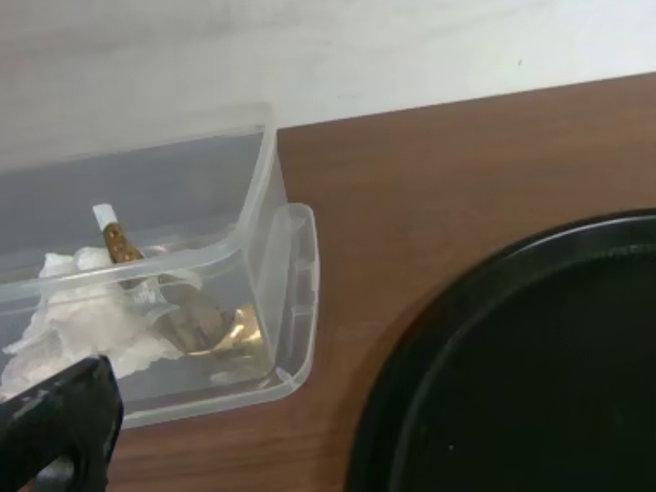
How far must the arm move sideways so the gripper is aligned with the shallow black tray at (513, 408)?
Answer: Right 0.062 m.
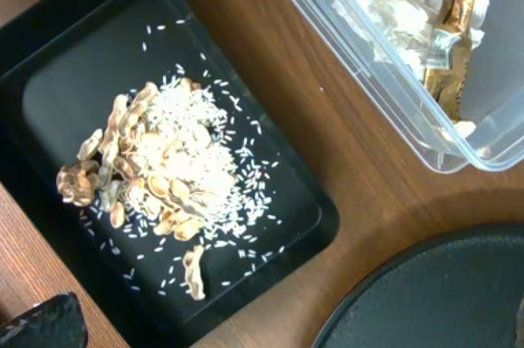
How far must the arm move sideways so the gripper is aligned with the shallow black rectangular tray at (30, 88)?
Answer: Left 0.220 m.
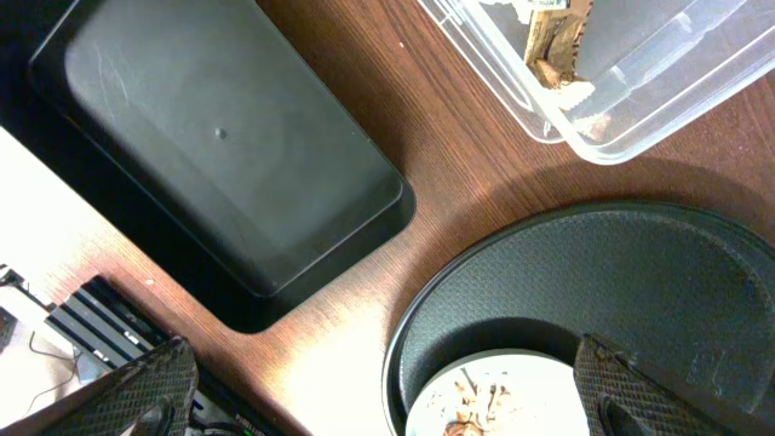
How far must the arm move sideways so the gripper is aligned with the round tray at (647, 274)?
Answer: Right 0.215 m.
